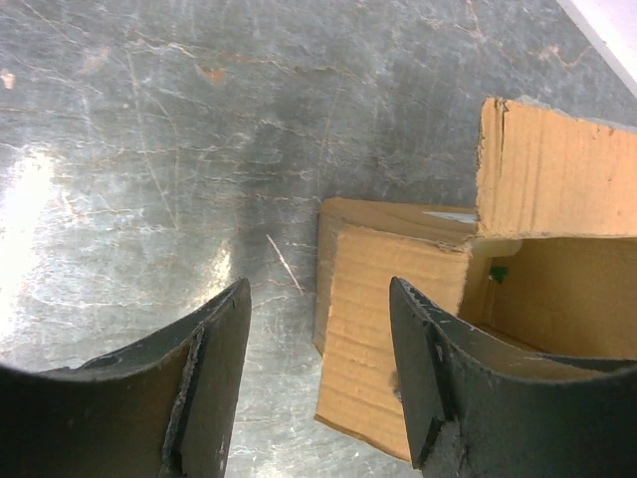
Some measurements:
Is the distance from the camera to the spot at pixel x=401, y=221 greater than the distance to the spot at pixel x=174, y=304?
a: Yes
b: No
b
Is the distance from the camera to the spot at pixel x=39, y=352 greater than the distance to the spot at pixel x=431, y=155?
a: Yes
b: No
b
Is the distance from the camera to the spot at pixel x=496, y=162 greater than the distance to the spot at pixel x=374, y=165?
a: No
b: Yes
a
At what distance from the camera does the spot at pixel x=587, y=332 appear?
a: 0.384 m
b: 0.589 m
a
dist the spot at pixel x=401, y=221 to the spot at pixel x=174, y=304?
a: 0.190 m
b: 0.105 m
a
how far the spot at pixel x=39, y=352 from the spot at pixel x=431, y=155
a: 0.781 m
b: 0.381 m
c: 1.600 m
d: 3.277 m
b
